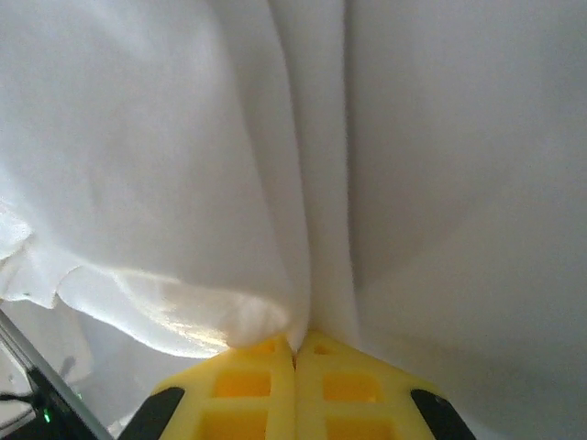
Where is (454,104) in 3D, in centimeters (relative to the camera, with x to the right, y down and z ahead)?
(2.9, -2.1, 6.4)

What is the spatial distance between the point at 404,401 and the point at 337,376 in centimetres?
1.5

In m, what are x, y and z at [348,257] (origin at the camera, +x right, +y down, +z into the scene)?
(0.014, 0.009, 0.088)

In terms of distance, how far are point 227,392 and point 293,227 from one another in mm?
40

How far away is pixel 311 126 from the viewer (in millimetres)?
83

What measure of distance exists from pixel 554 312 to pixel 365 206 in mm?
40

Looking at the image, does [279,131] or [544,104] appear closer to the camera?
[544,104]

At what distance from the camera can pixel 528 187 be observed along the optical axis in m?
0.060

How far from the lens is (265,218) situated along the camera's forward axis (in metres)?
0.093

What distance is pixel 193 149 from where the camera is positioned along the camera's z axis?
0.096 metres

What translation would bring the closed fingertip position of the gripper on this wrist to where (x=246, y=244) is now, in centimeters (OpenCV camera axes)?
(-1.3, -2.7, 0.2)

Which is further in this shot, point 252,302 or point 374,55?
point 252,302

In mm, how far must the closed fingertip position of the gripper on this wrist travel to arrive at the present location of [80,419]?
399

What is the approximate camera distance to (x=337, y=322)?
0.308 ft

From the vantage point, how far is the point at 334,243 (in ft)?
0.289

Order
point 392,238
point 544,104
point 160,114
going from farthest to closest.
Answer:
point 160,114 → point 392,238 → point 544,104

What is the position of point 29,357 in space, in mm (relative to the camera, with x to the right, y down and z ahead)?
(-325, 171, 442)

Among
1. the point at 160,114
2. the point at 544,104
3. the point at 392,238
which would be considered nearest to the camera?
the point at 544,104

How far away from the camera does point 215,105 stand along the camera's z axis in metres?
0.089

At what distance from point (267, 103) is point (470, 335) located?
6.9cm

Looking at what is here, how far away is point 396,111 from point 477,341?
1.96 inches

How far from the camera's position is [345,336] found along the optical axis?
0.094 meters

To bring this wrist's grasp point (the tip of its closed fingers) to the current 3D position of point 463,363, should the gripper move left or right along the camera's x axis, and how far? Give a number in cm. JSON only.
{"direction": "right", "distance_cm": 3.6}

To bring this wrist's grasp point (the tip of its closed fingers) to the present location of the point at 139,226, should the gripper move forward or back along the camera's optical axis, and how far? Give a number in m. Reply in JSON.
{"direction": "forward", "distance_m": 0.022}

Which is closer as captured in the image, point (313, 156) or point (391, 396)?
point (391, 396)

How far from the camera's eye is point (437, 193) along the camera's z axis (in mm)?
70
